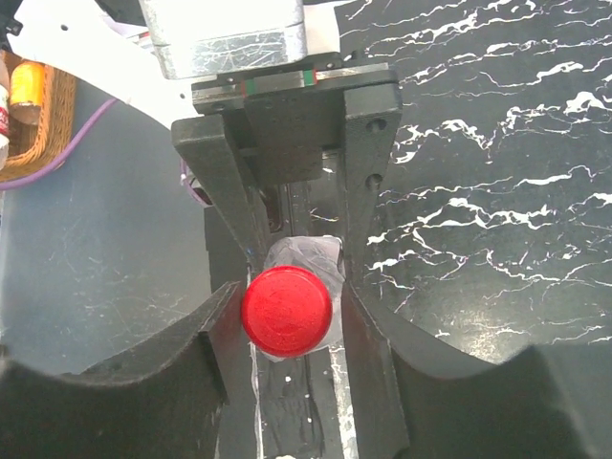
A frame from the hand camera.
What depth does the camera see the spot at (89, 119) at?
0.654 meters
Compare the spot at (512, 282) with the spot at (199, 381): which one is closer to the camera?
the spot at (199, 381)
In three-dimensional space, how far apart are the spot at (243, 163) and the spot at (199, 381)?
0.123 meters
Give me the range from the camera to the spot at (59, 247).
0.640 meters
